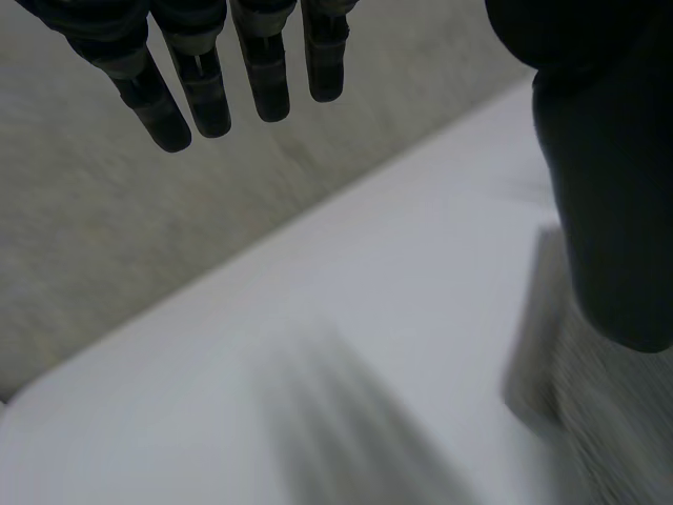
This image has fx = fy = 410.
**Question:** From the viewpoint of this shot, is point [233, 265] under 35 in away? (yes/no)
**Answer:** Yes

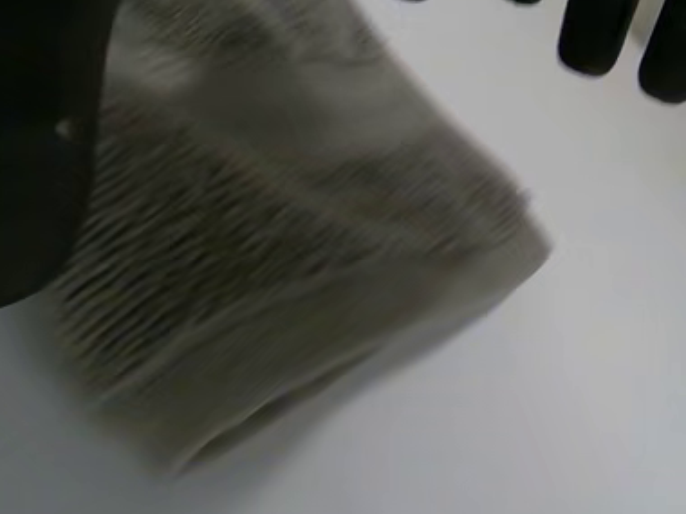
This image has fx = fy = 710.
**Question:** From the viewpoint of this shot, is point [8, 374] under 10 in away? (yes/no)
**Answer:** Yes

